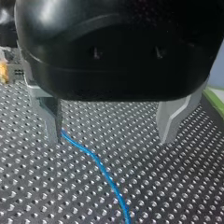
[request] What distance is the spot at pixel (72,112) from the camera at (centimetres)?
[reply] 55.3 centimetres.
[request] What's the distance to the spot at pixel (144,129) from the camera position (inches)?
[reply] 22.9 inches.
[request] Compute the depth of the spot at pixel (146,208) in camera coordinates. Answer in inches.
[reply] 15.9 inches.
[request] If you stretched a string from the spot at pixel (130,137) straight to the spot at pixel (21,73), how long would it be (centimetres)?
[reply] 27.2 centimetres.
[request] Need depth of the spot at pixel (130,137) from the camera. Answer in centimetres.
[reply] 54.1 centimetres.
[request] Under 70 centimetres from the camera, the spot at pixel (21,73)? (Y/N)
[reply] Y.
